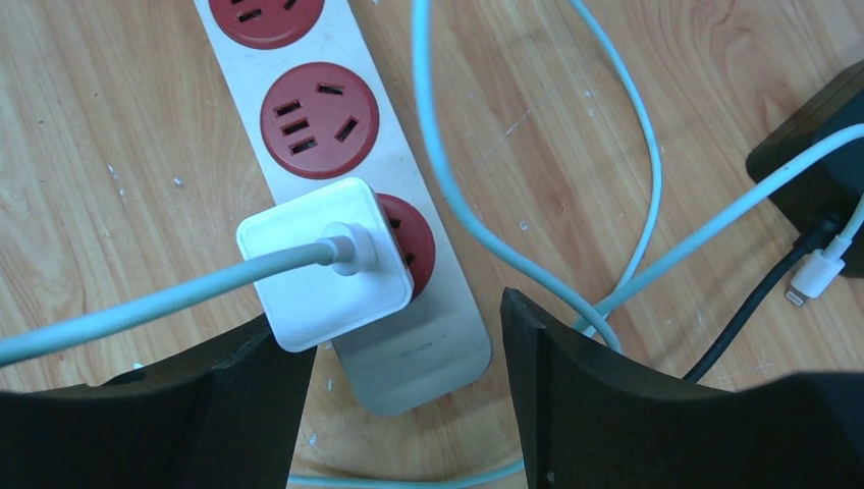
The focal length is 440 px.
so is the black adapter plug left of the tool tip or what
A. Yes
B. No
B
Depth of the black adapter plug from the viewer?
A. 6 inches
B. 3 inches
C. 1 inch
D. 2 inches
A
